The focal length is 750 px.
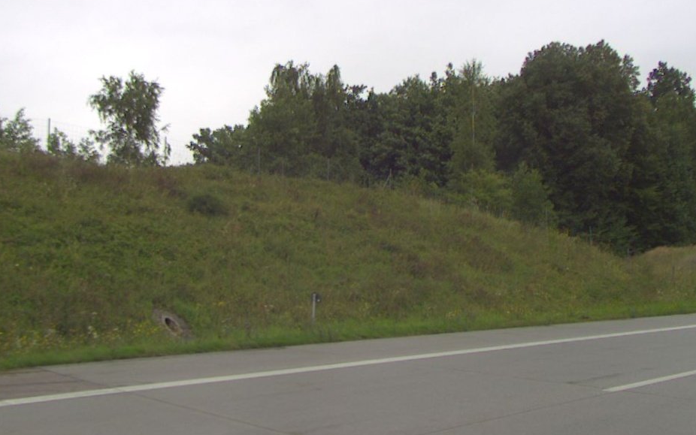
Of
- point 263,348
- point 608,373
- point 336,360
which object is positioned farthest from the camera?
point 263,348

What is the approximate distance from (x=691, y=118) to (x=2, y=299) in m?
80.8

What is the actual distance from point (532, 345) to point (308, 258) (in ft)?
36.0

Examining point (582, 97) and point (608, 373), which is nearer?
point (608, 373)

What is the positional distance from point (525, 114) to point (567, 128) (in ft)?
11.8

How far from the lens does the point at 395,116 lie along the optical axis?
77.3 meters

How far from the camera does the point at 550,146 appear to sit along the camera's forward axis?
6730 centimetres

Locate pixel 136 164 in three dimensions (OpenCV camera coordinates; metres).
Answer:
(-7.76, -1.85, 26.92)

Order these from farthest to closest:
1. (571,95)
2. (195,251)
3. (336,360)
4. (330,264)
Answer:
(571,95)
(330,264)
(195,251)
(336,360)

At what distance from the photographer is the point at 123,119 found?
34.6 m

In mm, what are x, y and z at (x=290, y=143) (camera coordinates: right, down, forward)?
(-2767, -3378, 35479)

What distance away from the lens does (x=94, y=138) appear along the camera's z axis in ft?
117

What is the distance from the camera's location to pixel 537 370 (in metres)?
11.1

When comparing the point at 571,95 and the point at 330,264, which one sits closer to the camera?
the point at 330,264

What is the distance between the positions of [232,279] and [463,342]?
25.3 feet

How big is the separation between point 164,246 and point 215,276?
183cm

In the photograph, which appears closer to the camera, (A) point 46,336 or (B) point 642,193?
(A) point 46,336

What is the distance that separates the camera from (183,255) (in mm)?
20500

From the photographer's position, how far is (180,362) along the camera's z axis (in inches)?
440

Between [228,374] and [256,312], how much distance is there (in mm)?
9185

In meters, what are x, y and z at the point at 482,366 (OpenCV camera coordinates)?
(2.02, 2.18, 11.42)

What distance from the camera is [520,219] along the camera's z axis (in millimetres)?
40650

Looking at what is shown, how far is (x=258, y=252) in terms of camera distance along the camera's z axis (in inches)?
918
